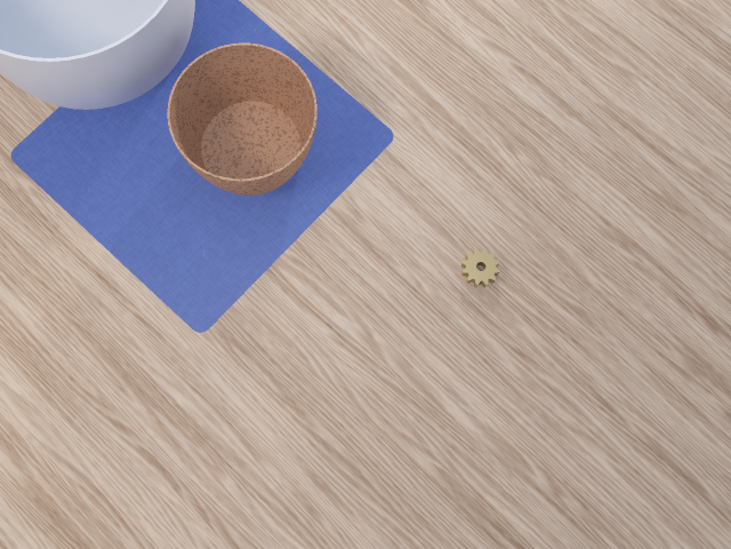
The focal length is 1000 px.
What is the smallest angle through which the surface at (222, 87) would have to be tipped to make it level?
Around 76 deg

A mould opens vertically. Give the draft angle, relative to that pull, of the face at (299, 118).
Around 16 deg

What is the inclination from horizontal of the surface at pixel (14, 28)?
Around 0 deg

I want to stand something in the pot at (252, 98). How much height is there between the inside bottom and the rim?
Around 3.6 inches

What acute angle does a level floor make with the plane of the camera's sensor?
Around 15 deg

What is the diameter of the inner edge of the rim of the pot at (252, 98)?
Around 5.6 inches

